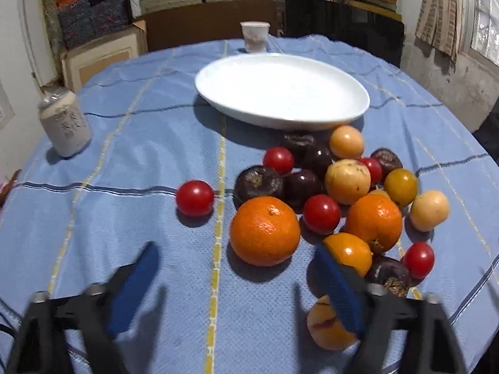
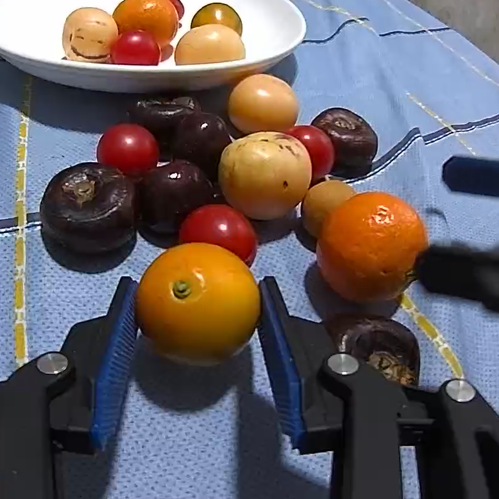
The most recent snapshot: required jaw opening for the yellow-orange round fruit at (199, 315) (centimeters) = 3.4
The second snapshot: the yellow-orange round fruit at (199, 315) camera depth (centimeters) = 9.8
